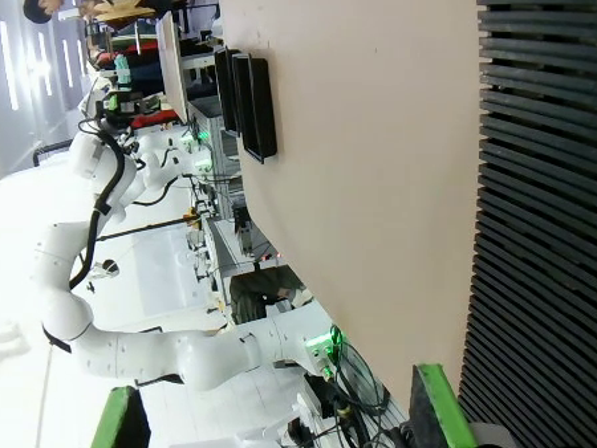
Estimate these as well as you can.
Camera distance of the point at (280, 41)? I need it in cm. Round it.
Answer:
68
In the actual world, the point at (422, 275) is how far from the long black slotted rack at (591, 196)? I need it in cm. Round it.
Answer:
23
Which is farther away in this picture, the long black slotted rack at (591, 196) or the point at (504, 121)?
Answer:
point at (504, 121)
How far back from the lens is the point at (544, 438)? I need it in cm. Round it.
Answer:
26
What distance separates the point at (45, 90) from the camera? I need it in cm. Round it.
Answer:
574
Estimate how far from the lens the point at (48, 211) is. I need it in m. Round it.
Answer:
3.86
